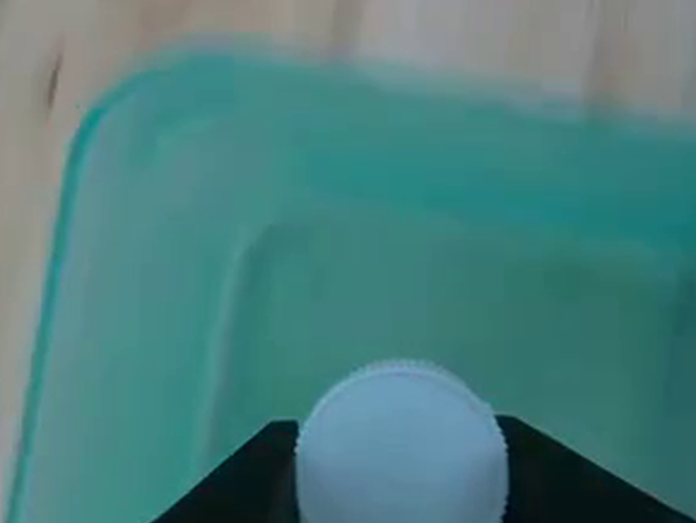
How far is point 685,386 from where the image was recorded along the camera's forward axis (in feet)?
0.513

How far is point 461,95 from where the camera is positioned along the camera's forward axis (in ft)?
0.542

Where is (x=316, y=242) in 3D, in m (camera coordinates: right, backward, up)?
(-0.007, -0.165, 0.004)

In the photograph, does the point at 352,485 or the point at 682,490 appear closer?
the point at 352,485

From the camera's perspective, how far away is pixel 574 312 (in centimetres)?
15.9

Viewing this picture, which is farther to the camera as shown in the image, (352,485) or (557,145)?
(557,145)

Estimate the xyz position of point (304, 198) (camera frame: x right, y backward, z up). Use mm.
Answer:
(-9, -166, 13)

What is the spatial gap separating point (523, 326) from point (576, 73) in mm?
53

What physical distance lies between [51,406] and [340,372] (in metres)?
0.065

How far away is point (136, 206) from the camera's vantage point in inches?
6.67

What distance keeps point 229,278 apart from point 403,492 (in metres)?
0.088

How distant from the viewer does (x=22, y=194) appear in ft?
0.565

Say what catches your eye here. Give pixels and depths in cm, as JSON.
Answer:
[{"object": "white-capped round medicine bottle", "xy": [400, 473], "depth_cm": 8.8}]

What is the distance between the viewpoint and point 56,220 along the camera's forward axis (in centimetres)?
17.1

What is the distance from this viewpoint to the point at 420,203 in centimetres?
16.4

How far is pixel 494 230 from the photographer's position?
0.532ft

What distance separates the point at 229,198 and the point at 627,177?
0.082m
